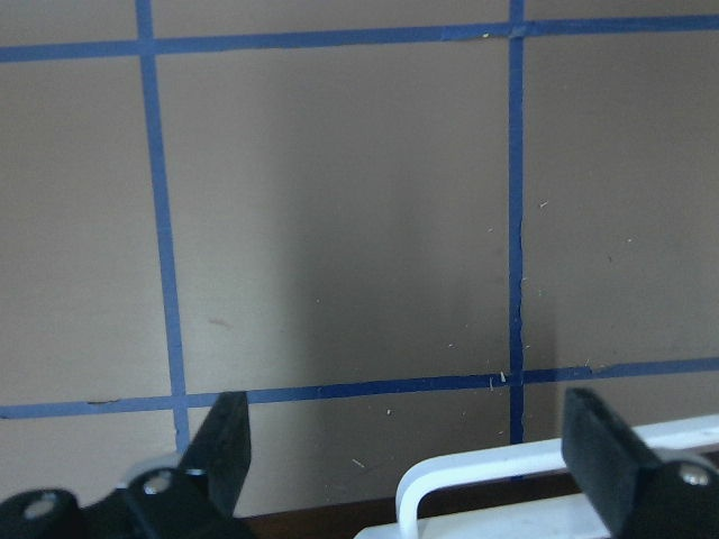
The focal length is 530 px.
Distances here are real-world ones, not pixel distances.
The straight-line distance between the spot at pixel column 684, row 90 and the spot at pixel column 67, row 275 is 43.9 cm.
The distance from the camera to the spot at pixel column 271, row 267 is 36.3 cm.
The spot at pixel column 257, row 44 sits 34.2 cm from the camera.
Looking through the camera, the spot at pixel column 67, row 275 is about 35.9 cm away.
